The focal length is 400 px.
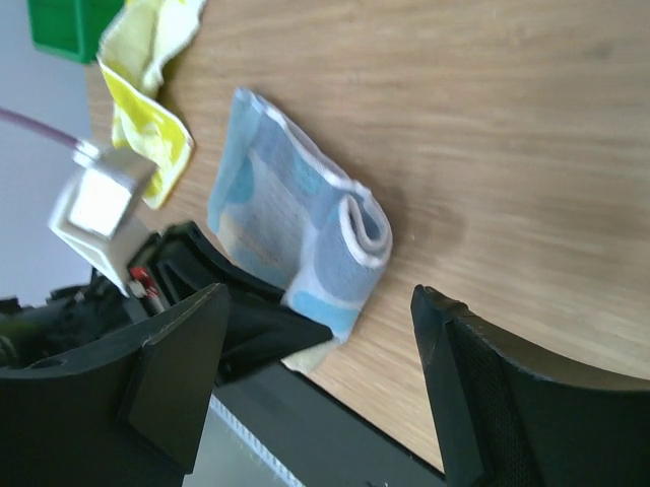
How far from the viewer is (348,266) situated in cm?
21.4

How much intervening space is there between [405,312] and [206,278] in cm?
12.5

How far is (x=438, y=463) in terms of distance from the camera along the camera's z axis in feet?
0.836

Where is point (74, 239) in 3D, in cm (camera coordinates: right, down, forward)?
(-12.8, -0.2, 20.0)

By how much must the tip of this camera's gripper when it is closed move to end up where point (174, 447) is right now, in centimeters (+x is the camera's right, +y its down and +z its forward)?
(-3.5, 3.3, -5.1)

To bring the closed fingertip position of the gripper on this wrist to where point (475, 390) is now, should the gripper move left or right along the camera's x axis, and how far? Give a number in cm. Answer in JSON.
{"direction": "right", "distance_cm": 3.6}

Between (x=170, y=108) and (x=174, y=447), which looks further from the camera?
(x=170, y=108)

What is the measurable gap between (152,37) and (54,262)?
504 millimetres

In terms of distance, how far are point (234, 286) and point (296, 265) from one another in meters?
0.052

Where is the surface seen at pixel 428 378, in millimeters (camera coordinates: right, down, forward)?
(33, 45, 130)

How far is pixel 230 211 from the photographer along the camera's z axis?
13.71 inches

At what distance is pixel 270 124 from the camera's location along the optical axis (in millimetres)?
291

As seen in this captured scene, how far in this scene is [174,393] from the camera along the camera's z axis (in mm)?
97

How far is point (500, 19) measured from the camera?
0.183 metres

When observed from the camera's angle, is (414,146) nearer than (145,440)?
No

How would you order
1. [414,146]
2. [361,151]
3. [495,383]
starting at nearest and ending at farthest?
[495,383] < [414,146] < [361,151]

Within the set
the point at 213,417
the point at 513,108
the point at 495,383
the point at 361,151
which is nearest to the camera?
the point at 495,383

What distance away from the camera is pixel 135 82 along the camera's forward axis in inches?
16.88

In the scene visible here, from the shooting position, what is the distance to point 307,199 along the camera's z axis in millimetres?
272

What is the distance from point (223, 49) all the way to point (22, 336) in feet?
0.877

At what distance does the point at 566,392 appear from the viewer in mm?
56

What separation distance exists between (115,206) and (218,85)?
0.201m

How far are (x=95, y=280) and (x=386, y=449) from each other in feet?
0.764

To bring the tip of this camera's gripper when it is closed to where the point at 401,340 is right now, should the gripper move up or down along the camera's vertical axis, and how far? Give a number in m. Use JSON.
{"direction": "down", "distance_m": 0.045}

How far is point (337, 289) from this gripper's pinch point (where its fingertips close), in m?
0.080

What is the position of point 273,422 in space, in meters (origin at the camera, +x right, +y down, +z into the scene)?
(-0.052, 0.175, 0.387)

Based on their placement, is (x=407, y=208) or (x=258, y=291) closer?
(x=407, y=208)
